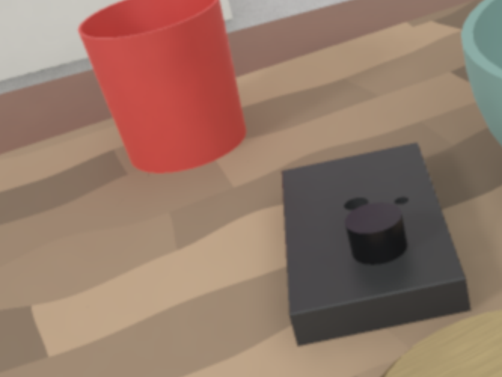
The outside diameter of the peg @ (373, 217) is 0.8 in.
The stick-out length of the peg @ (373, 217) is 0.5 in.
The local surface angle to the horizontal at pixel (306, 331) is 90°.
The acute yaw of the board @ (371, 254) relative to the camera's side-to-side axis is 90°.
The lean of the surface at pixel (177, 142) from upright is 3°.
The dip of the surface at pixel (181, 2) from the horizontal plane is 87°.
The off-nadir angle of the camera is 63°.
